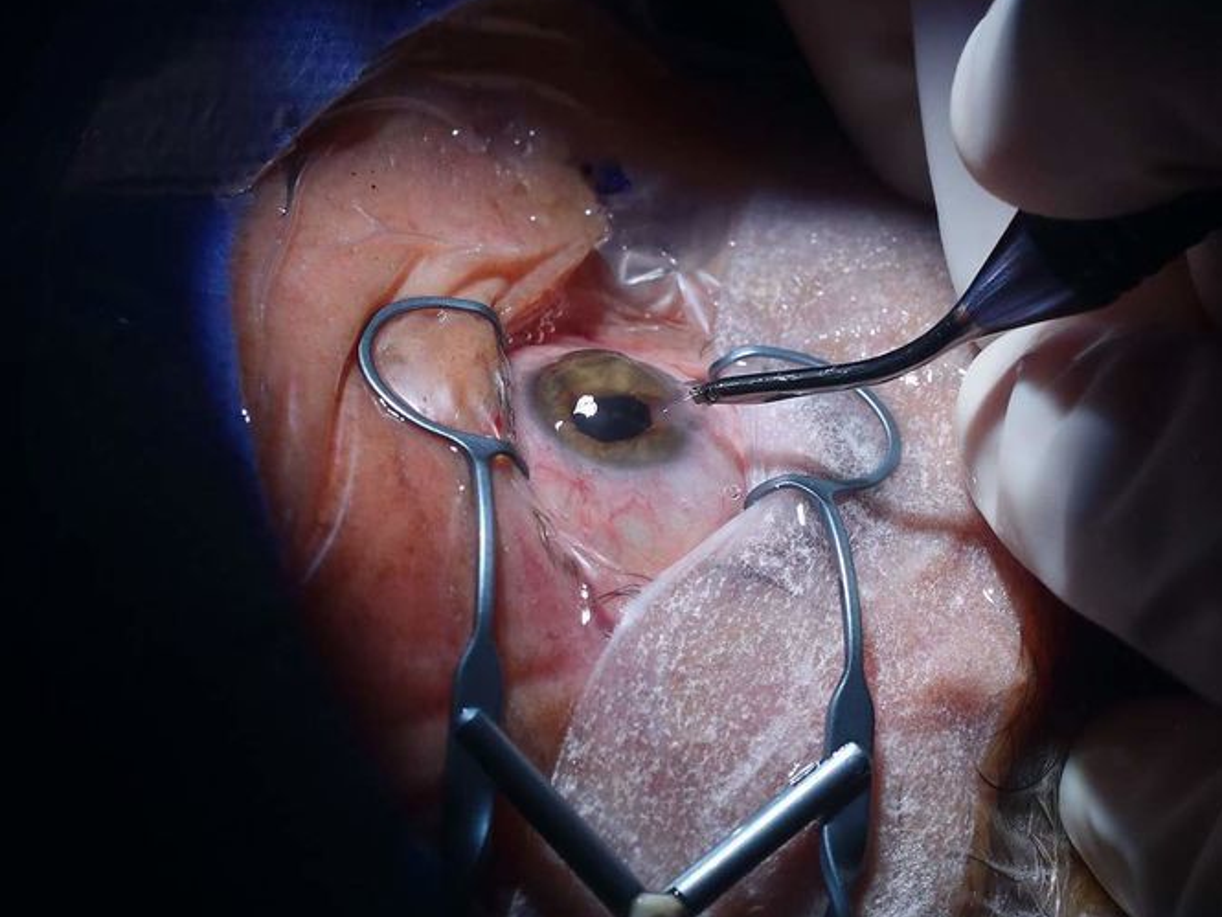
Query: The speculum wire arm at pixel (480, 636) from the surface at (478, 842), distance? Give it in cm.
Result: 1.6 cm
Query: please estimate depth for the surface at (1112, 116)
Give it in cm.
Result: 12.5 cm
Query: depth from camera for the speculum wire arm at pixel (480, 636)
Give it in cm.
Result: 13.2 cm
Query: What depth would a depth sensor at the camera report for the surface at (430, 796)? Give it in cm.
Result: 12.9 cm
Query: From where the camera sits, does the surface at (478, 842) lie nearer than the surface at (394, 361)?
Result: yes
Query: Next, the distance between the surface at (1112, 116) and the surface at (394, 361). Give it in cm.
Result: 6.3 cm
